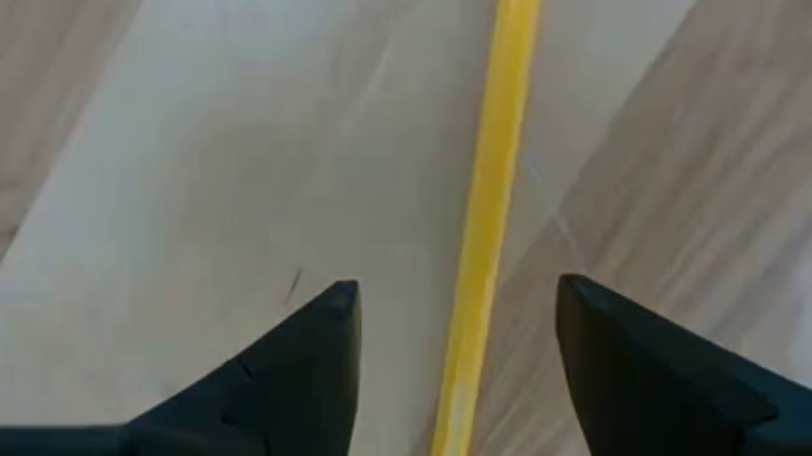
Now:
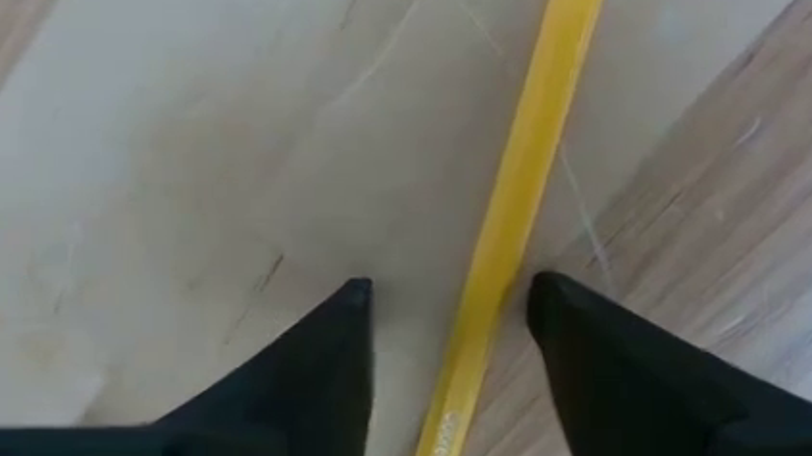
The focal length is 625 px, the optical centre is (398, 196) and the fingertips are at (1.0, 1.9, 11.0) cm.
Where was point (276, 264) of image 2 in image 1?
[295, 281]
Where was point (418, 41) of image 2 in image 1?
[393, 77]
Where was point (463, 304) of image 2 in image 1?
[459, 292]
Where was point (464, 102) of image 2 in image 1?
[436, 122]
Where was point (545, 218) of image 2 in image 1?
[518, 210]
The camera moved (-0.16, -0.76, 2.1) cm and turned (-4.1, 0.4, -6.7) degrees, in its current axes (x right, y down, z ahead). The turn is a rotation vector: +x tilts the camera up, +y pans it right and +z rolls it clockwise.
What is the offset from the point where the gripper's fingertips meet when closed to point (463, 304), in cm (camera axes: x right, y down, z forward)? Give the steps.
Match in image 1: (459, 292)
Lens distortion: small
With the camera's turn undone = (459, 292) rotated by (4.1, -0.4, 6.7) degrees = (445, 253)
Parallax in y = 253 - 304 = -51 px
Pixels from centre = 253 - 196 = 57 px
Depth = (focal length * move down - pixels from centre * move ahead) / parallax = (625 * (-0.76) - 57 * 2.1) / (-51) = (-475 - 119.7) / (-51) = -594.7 / (-51) = 11.7 cm
Right of the camera = (x - centre x) * depth / focal length = (463 - 398) * 11.7 / 625 = 1.2 cm
Down from the camera = (y - centre y) * depth / focal length = (304 - 196) * 11.7 / 625 = 2.0 cm
Offset = (right, down, depth) - fingertips = (1.2, 2.0, 11.7) - (1.0, 1.9, 11.0) = (0.2, 0.1, 0.7) cm
Between the fingers? maybe
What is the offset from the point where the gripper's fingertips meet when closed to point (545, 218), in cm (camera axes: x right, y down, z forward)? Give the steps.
Match in image 1: (518, 210)
Lens distortion: small
With the camera's turn undone = (518, 210) rotated by (4.1, -0.4, 6.7) degrees = (514, 179)
Parallax in y = 179 - 218 = -39 px
Pixels from centre = 179 - 196 = -17 px
Depth = (focal length * move down - pixels from centre * move ahead) / parallax = (625 * (-0.76) - (-17) * 2.1) / (-39) = (-475 - (-35.7)) / (-39) = -439.3 / (-39) = 11.3 cm
Right of the camera = (x - centre x) * depth / focal length = (545 - 398) * 11.3 / 625 = 2.7 cm
Down from the camera = (y - centre y) * depth / focal length = (218 - 196) * 11.3 / 625 = 0.4 cm
Offset = (right, down, depth) - fingertips = (2.7, 0.4, 11.3) - (1.0, 1.9, 11.0) = (1.7, -1.5, 0.3) cm
Between the fingers? maybe
